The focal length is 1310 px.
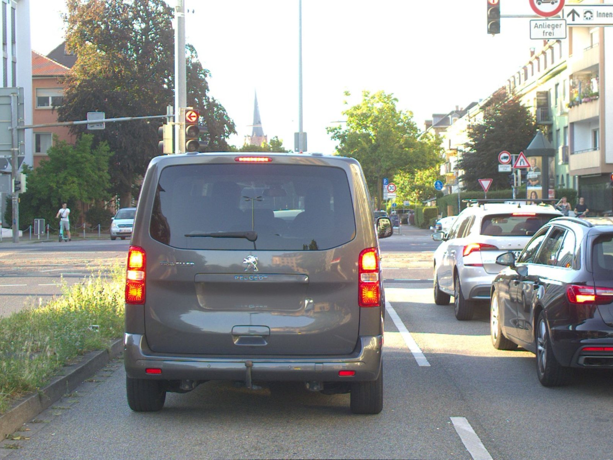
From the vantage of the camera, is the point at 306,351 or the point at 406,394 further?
the point at 406,394

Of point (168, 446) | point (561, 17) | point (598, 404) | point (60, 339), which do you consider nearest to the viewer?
point (168, 446)

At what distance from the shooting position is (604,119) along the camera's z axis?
7528cm

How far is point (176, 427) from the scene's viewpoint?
903 cm

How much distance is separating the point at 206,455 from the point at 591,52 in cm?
7183

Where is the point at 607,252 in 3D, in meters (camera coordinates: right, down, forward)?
(2.39, 0.18, 10.42)

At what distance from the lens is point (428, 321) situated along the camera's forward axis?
17.3 metres

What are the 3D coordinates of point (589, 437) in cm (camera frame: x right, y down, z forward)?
(191, 139, 883)

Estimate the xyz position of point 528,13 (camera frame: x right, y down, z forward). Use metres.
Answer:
(4.41, -4.25, 25.94)

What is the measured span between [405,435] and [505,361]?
445 centimetres

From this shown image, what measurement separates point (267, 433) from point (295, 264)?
3.80ft

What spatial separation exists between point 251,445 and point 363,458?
2.62 ft

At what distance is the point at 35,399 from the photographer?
9.50m

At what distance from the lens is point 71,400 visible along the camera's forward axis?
10305 mm

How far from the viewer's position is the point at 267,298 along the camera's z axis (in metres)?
8.91

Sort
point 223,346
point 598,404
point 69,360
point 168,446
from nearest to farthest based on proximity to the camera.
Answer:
point 168,446, point 223,346, point 598,404, point 69,360

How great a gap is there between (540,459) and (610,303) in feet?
8.28

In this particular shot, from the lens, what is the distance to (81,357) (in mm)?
11780

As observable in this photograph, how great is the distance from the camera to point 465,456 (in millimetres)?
8132

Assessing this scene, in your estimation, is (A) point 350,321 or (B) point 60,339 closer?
(A) point 350,321

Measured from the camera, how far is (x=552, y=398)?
34.9ft

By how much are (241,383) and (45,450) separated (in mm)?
1435

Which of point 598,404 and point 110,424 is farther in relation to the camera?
point 598,404
